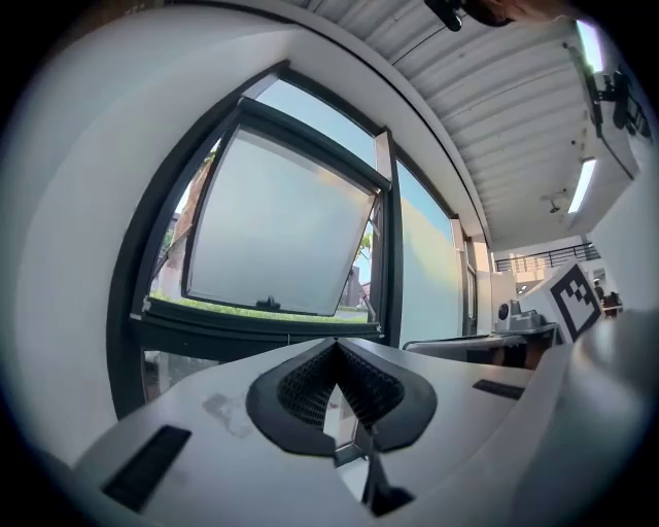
Q1. depth from camera for the sash at (279, 238)
(Unit: cm) No need to be exact. Return JSON.
A1. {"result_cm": 72}

Q2. Is the spot at (377, 175) less than 30 cm away from where the picture was taken? Return JSON.
A2. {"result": false}

Q3. Is the spot at (201, 203) nearer than 20 cm to the camera or not? Return JSON.
A3. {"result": false}

Q4. Okay, the spot at (441, 206) versus the spot at (388, 124): which one's closer to the camera? Return JSON.
A4. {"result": "spot at (388, 124)"}

Q5. depth of the spot at (327, 236)
(Unit: cm) No need to be exact. Return JSON.
A5. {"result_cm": 84}

Q6. I'd like the distance from the camera to the spot at (314, 123). (Unit: cm) No need to be exact. Return JSON.
A6. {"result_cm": 73}

